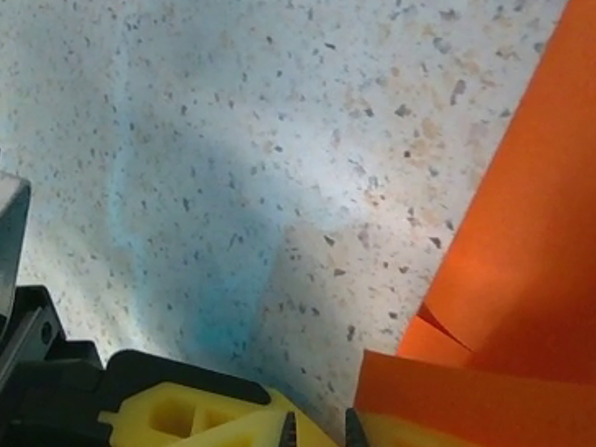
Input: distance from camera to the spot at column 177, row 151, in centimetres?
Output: It's about 19.6 centimetres away.
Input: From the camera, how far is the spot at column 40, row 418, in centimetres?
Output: Looks like 13.7 centimetres.
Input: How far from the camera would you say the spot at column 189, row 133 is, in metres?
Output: Its depth is about 0.189 metres.
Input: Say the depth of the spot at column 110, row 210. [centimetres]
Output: The depth is 24.1 centimetres.
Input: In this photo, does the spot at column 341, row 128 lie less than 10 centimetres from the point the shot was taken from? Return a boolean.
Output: false
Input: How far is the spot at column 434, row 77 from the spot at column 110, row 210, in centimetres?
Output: It comes to 15.7 centimetres.
